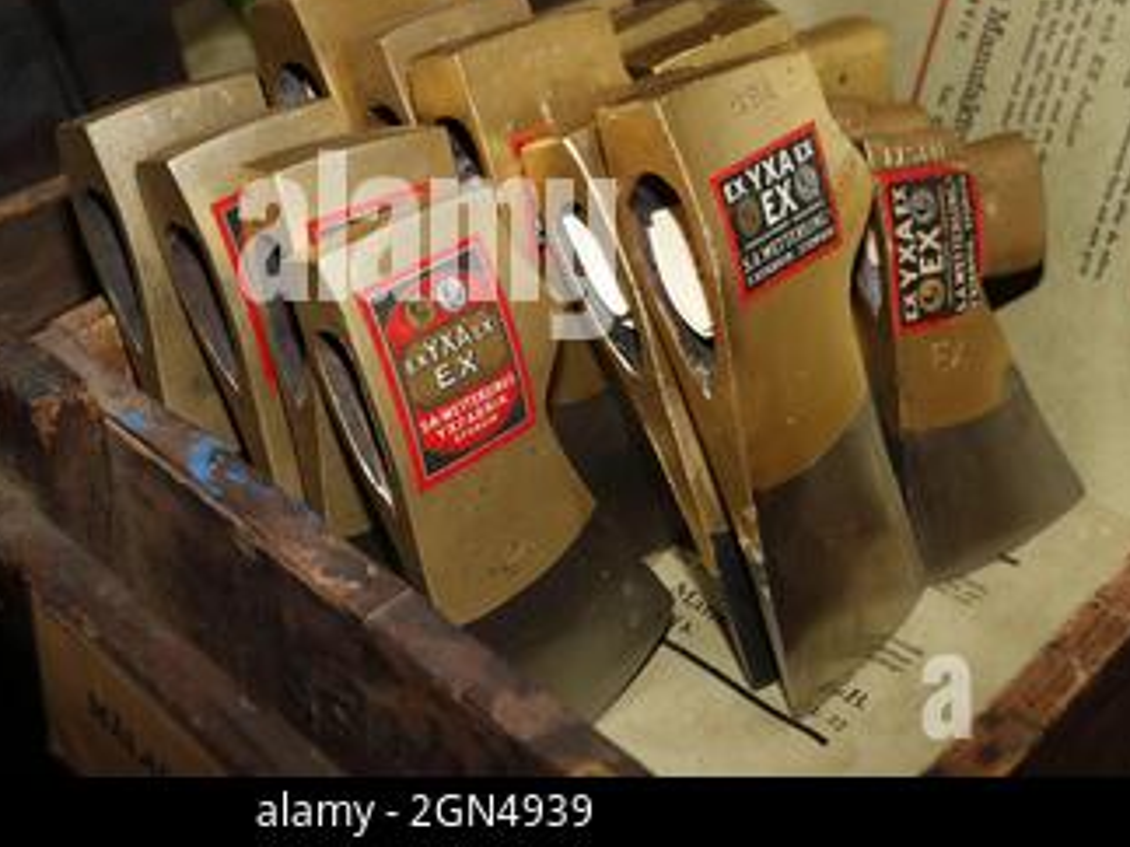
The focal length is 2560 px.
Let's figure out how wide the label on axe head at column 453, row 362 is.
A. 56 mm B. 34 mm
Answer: B
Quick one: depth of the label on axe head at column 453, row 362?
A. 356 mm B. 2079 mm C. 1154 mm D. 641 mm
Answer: D
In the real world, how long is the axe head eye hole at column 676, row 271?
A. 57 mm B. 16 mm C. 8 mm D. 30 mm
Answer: A
